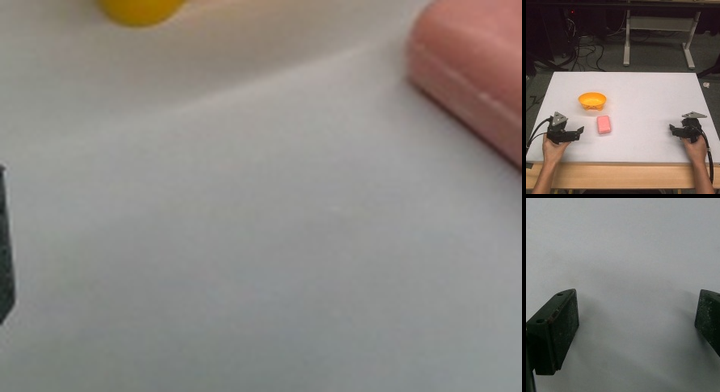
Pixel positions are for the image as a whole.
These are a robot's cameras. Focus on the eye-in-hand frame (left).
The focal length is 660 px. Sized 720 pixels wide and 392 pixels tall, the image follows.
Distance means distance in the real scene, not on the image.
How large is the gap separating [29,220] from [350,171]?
0.282 feet

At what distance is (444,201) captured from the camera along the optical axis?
0.177 meters

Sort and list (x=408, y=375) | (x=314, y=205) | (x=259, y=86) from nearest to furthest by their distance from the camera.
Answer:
(x=408, y=375) < (x=314, y=205) < (x=259, y=86)

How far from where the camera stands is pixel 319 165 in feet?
0.594

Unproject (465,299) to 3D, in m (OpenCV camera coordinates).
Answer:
(0.049, 0.025, 0.163)

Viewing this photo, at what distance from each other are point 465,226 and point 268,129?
0.192 ft

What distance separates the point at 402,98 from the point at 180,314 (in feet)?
0.298

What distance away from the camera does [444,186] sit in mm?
179

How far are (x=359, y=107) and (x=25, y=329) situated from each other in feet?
0.355

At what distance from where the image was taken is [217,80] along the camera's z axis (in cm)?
19.5

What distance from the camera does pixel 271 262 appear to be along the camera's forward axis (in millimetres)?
165

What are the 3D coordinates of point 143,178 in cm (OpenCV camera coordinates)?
(-3.2, -0.5, 17.6)

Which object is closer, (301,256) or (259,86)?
(301,256)

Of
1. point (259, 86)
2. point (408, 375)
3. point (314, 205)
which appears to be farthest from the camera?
point (259, 86)

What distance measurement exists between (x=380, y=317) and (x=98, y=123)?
9.2 cm

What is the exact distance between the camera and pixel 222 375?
0.493ft

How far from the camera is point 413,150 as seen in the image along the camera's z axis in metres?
0.185

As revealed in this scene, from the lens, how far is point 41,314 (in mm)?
155

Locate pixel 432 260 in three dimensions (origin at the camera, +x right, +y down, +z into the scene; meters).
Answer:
(0.042, 0.016, 0.168)

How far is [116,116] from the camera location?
0.610 feet

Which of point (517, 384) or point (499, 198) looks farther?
point (499, 198)

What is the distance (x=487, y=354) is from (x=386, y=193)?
4.6 cm

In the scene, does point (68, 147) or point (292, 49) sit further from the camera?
point (292, 49)
